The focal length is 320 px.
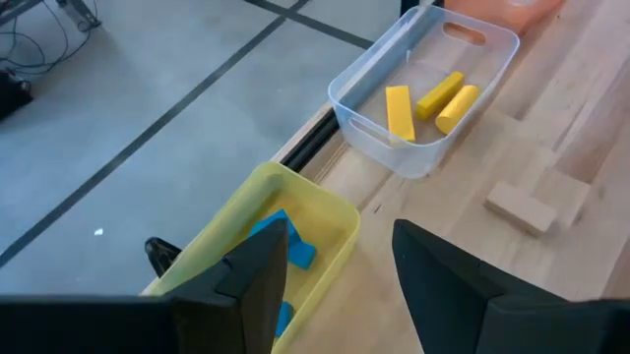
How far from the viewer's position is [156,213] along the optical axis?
1.415m

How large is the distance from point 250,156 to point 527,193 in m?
1.279

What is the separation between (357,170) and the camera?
39.3 centimetres

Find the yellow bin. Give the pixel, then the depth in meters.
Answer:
[320,223], 0.365 meters

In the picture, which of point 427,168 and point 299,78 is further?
point 299,78

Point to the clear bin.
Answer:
(423, 93)

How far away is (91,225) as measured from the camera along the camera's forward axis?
143.4 cm

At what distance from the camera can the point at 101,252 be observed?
135.8 centimetres

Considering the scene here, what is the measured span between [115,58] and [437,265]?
253.3 centimetres

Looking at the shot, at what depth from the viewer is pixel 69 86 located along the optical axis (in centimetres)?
198.7

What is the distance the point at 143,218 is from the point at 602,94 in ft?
5.070

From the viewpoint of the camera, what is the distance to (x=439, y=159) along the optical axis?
1.204 ft

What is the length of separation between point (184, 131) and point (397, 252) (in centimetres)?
171.7

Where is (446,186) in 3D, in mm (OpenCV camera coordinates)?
(148, 7, 363)

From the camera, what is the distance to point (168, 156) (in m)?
1.571

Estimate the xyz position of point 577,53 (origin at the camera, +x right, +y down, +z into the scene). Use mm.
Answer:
(352, -171, 427)

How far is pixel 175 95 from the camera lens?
1.791m

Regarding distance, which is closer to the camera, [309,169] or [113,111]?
[309,169]

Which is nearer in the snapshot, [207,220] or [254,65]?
[207,220]
